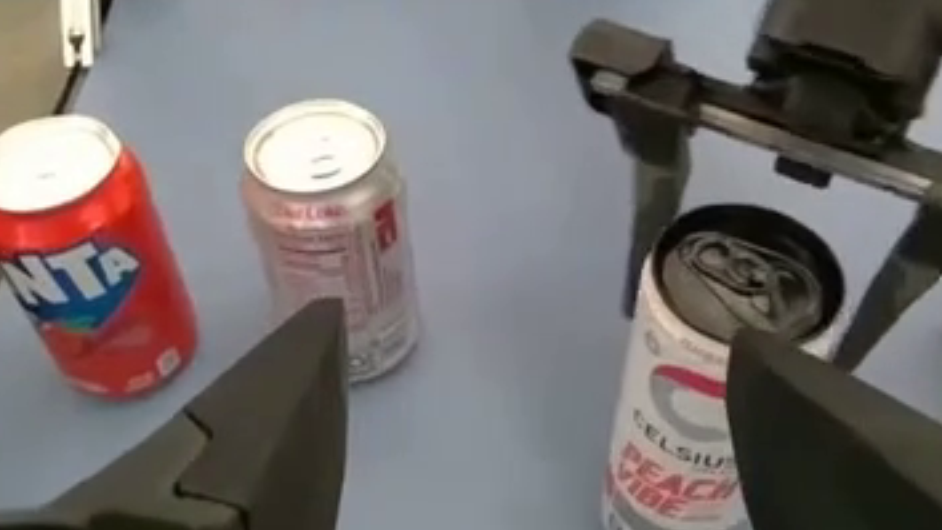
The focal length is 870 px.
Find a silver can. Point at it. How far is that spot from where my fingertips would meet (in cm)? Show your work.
Where the fingertips would meet: pixel (568, 370), depth ~ 10.9 cm
Silver can: pixel (320, 187), depth ~ 32.6 cm
Ahead = object depth - fingertip depth = 32.6 - 10.9 = 21.7 cm
Right of the fingertips ~ -7.2 cm
Down from the fingertips ~ -3.2 cm
Straight-line distance = sqrt(ahead**2 + right**2 + down**2) = sqrt(21.7**2 + (-7.2)**2 + (-3.2)**2) = 23.1 cm
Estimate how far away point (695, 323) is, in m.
0.241
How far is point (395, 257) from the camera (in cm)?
36.3
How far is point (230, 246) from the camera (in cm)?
48.4
